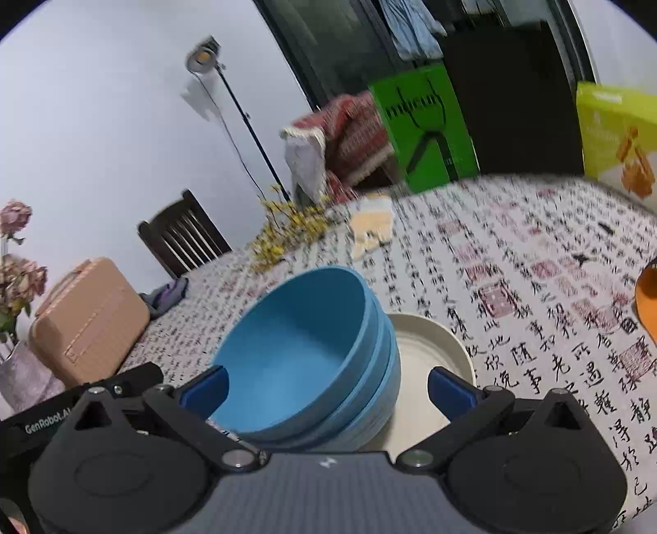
Q: distance camera the cream plate at pixel <431, 345>
Answer in centimetres. Tell me briefly.
A: Roughly 28.4 centimeters from the viewpoint.
Q: What's the depth to the point at <97, 242>? Answer in centimetres. Tell me briefly.
A: Around 80.8 centimeters.
Q: How far does the point at <78, 198> sit from the cream plate at pixel <431, 345>? Answer in centimetres. Tell me briefly.
A: 114.1 centimeters or so.
Q: From the camera, how far is the point at <562, 398>? Answer in centimetres. Tell me briefly.
A: Around 7.1 centimeters.
Q: how far away is the point at <144, 284> from the camera in this shot
Answer in centimetres. Tell me briefly.
A: About 97.8 centimeters.
Q: the point at <440, 229> further from lens than the point at <164, 63>
A: No.
